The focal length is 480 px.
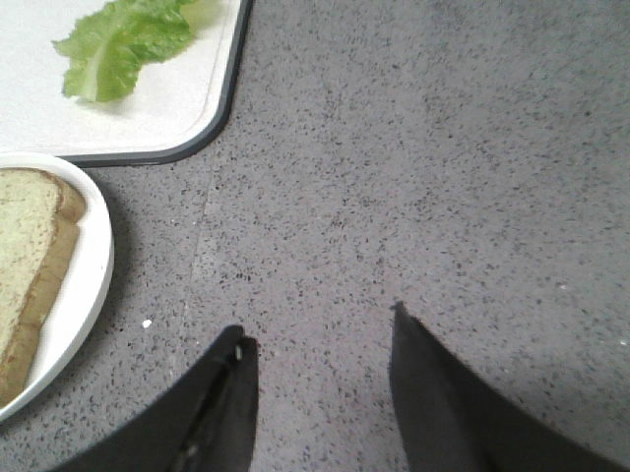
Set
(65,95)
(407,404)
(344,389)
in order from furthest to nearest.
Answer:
1. (65,95)
2. (344,389)
3. (407,404)

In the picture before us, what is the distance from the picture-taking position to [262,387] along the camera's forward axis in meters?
0.239

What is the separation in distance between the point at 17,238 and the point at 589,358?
0.306 m

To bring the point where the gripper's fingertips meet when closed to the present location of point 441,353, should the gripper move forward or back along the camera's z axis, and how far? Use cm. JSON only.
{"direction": "back", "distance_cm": 2.3}

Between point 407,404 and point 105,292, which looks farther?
point 105,292

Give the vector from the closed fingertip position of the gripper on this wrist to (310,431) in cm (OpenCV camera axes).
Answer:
(-0.4, 6.4, 10.9)

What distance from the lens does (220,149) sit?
12.79 inches

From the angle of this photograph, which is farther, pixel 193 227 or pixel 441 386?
pixel 193 227

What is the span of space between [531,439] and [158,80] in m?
0.356

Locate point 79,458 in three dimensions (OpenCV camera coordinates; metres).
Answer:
(-0.031, 0.032, 0.066)

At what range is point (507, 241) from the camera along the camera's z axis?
10.22 inches

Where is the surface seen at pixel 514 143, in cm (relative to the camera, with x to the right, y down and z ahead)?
(12.1, -4.9, 29.2)

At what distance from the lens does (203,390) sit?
0.273 ft

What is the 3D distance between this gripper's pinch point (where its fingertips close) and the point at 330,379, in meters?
0.127

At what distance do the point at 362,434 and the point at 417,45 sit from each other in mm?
262

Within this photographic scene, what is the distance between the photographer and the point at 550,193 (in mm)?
270

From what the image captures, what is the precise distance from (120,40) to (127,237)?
167 millimetres

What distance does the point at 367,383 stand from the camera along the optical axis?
23.2 cm

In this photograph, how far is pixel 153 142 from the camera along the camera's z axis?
0.329 metres

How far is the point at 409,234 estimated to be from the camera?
270mm

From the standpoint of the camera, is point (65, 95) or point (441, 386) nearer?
point (441, 386)

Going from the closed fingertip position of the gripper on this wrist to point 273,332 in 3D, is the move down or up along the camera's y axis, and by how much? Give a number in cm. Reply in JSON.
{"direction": "down", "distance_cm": 2.5}

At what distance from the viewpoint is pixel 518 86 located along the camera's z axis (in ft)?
1.031

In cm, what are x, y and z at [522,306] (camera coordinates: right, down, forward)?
(10.4, 4.0, 24.0)

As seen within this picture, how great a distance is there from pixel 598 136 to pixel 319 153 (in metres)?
0.164

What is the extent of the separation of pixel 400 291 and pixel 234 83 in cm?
20.0

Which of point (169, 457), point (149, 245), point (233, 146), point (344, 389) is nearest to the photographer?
point (169, 457)
